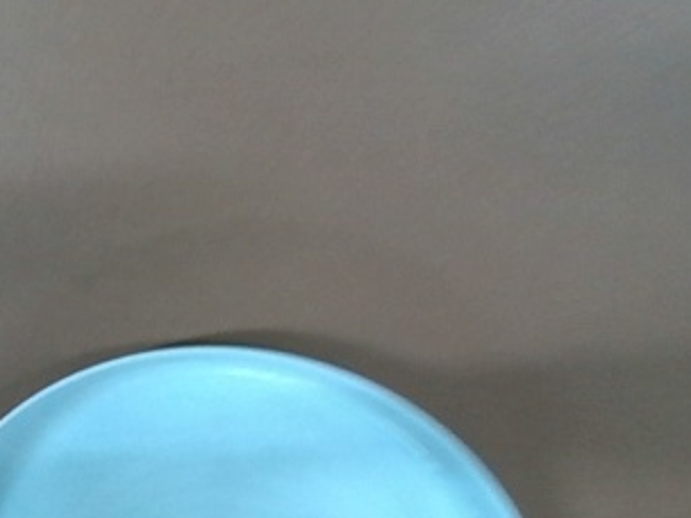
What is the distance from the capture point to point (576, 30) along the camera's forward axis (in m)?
0.236

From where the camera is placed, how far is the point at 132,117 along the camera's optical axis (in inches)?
9.29

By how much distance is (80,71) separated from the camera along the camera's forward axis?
0.764 ft

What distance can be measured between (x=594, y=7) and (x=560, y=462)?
12.4 centimetres

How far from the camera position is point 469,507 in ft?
0.832

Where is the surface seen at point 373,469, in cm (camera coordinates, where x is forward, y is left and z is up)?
(25.6, -0.8, -6.0)

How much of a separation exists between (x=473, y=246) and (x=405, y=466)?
6.5 centimetres

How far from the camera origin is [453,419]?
257 millimetres

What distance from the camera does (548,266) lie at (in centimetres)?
24.9

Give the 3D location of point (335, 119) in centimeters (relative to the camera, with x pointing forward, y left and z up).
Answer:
(23.8, 0.3, 3.7)

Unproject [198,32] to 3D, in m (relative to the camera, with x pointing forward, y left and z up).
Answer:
(0.232, 0.039, 0.060)

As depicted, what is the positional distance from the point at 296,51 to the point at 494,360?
0.330ft

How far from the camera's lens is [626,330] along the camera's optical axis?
0.831 ft

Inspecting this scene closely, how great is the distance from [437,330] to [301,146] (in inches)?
2.50

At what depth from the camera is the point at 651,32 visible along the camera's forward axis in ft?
0.779

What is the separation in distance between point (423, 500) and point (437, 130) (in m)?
0.105

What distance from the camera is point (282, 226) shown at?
0.244m

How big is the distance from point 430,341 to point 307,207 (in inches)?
2.00
